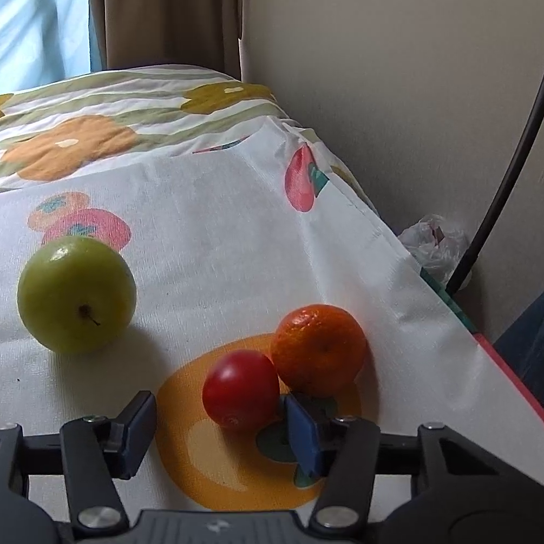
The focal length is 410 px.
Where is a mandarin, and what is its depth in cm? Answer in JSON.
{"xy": [318, 349], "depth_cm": 15.3}
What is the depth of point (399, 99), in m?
0.673
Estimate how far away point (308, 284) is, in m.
0.215
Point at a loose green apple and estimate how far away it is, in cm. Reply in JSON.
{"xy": [77, 294], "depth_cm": 15.8}
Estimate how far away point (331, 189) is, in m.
0.211
